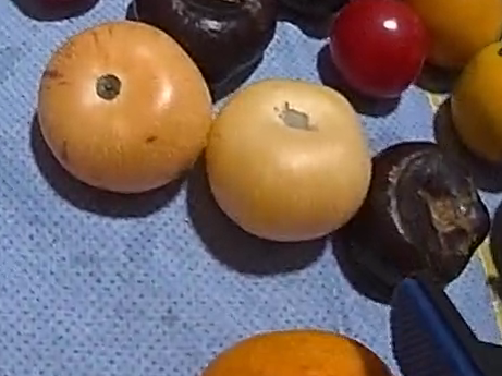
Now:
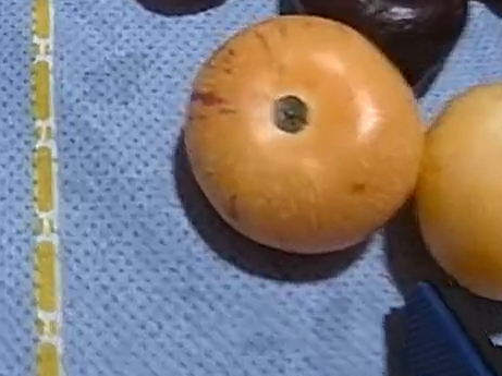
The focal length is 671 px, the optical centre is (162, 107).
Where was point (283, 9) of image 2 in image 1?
[127, 19]
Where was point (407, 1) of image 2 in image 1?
[216, 16]
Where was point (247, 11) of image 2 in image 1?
[100, 20]
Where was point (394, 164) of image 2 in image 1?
[181, 126]
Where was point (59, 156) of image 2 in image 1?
out of view
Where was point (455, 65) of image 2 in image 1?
[264, 70]
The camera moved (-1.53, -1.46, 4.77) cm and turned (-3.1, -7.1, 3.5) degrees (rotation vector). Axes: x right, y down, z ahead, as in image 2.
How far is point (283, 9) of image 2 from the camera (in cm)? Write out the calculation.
Same point in image 1: (127, 19)
Lens distortion: small
With the camera's turn undone = (127, 19) rotated by (3.1, 7.1, -3.5) degrees = (204, -19)
Disparity in x = 204 - 283 = -79 px
Pixels from centre = 204 - 162 = 42 px
Depth = (focal length · move right - pixels from centre · move ahead) / disparity = (671 · (-1.53) - 42 · 4.77) / (-79) = (-1026.63 - 200.34) / (-79) = -1226.97 / (-79) = 15.5 cm
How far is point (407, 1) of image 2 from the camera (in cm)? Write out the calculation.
Same point in image 1: (216, 16)
Lens distortion: too large to triangulate
Depth by eye ≈ 13.2 cm
